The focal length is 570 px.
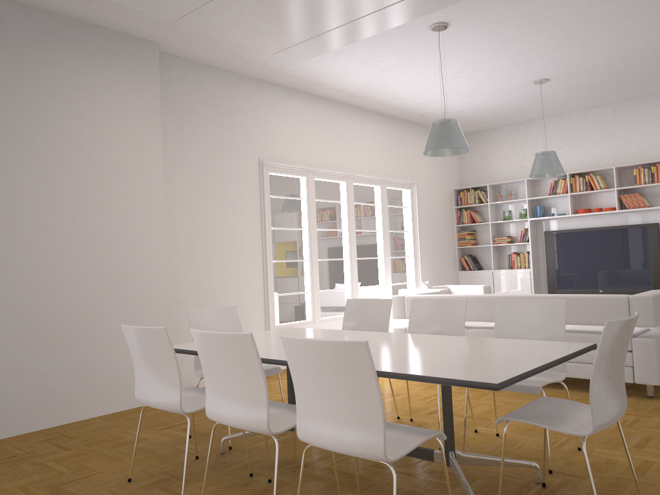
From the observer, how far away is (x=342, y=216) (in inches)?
313

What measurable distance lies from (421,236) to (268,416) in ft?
22.9

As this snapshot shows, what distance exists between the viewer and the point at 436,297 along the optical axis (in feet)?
19.7

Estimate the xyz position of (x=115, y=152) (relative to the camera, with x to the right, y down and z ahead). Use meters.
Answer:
(-1.98, -0.76, 5.25)

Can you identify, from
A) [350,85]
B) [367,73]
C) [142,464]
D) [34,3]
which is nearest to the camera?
[142,464]

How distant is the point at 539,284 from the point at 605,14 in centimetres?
493

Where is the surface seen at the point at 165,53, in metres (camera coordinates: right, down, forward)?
(-1.71, -1.90, 5.94)

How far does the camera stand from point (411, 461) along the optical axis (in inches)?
137

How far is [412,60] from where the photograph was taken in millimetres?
6492

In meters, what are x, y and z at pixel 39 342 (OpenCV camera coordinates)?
(-2.36, 0.87, 4.65)

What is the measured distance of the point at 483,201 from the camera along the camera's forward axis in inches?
388

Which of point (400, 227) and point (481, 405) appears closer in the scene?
point (481, 405)

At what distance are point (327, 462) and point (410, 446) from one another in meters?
1.38

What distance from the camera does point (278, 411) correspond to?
2.95 meters

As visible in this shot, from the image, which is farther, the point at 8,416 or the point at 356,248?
the point at 356,248

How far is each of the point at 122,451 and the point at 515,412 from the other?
2713mm

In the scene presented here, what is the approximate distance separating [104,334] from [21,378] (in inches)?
29.0

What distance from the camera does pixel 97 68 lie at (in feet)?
17.0

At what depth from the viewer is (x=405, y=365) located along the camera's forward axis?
2.71 metres

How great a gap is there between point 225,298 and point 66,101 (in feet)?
8.41

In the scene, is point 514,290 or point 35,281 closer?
point 35,281

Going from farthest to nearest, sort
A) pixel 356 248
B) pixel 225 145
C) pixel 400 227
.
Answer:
pixel 400 227, pixel 356 248, pixel 225 145

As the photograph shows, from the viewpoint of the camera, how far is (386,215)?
8.64 metres
